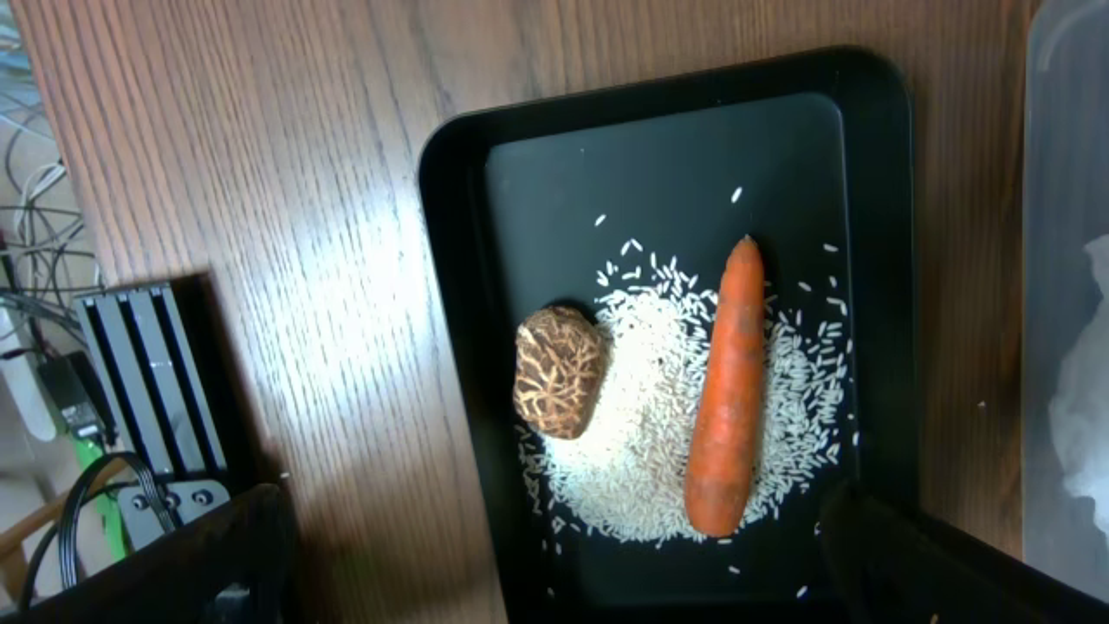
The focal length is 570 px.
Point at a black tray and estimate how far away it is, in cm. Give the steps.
Position in the image: (787, 127)
Edges: (465, 399), (913, 318)
Apparent size = √((913 - 465)² + (399 - 318)²) = 455 px
True size ≈ 18.9 cm
Distance = focal length × true size / apparent size = 570 × 18.9 / 455 = 23.7 cm
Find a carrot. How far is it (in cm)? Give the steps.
Position in the image: (725, 432)
Edges: (710, 533), (754, 242)
Apparent size = √((754 - 710)² + (533 - 242)²) = 294 px
True size ≈ 13.3 cm
Distance = focal length × true size / apparent size = 570 × 13.3 / 294 = 25.8 cm
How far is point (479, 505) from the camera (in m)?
0.309
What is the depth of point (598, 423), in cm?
27.7
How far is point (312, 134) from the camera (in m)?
0.271
